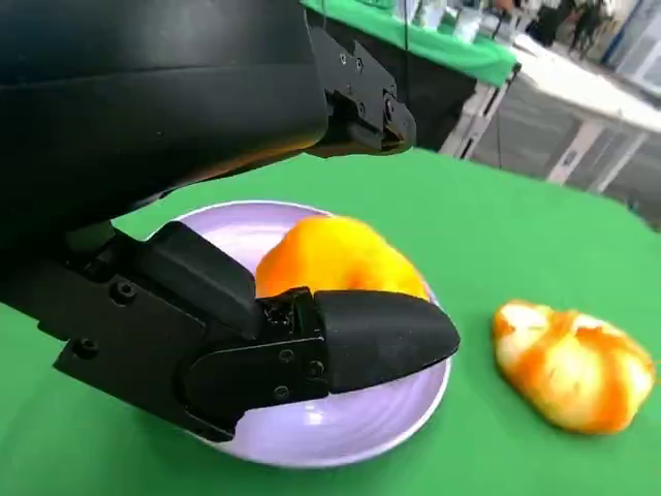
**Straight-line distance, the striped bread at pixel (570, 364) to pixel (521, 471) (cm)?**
Approximately 7.3 centimeters.

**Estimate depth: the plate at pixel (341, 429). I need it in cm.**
I'd estimate 20.4 centimeters.

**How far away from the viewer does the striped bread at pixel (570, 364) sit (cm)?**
Approximately 25.3 centimeters.

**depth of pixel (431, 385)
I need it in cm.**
That's 22.4 centimeters.

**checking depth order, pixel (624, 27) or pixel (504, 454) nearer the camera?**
That's pixel (504, 454).

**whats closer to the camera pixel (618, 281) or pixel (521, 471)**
Pixel (521, 471) is nearer the lens.

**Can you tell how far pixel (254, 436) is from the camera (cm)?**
I'd estimate 18.6 centimeters.

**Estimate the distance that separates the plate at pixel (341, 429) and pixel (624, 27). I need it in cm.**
Straight line: 720.0 centimeters.

